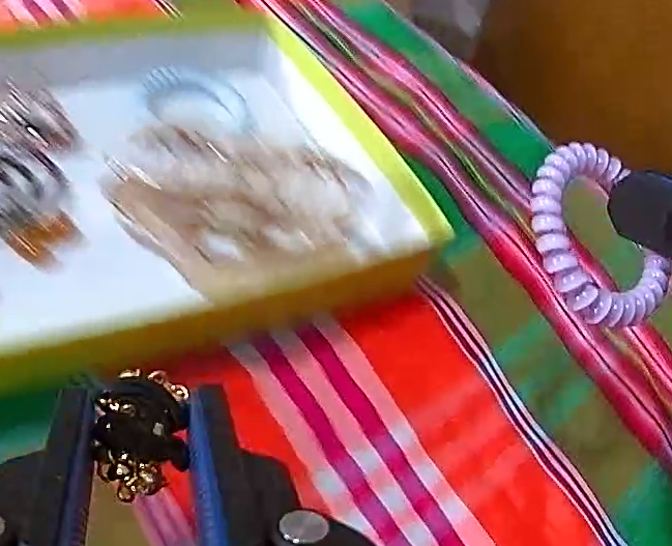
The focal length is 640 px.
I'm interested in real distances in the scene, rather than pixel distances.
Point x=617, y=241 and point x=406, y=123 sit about 13.7 cm from each other.
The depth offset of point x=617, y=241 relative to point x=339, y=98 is 6.5 cm.
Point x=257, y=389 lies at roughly 20.2 cm from the camera.
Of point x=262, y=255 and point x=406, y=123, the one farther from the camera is point x=406, y=123.
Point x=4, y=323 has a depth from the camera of 18.0 cm.
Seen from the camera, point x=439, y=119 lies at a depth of 33.9 cm.
